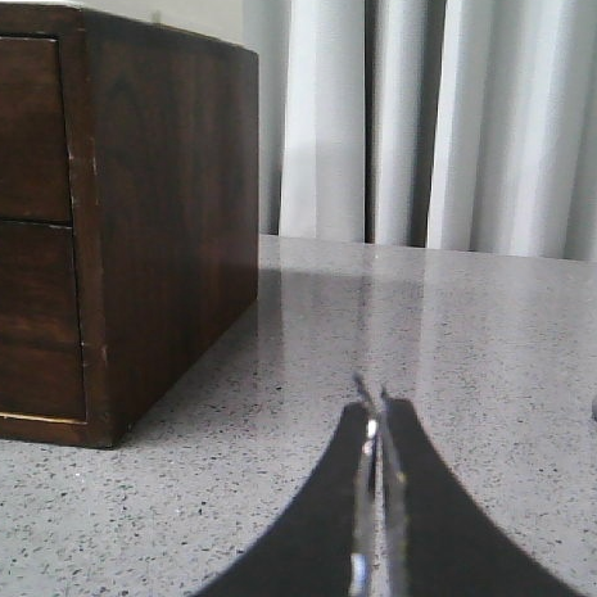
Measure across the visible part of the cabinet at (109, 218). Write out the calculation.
True size: about 20.4 cm
Opposite edges: (109, 14), (109, 447)
Apparent size = 447 - 14 = 433 px
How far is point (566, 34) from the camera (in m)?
0.665
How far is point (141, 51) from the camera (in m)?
0.306
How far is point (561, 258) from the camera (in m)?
0.783
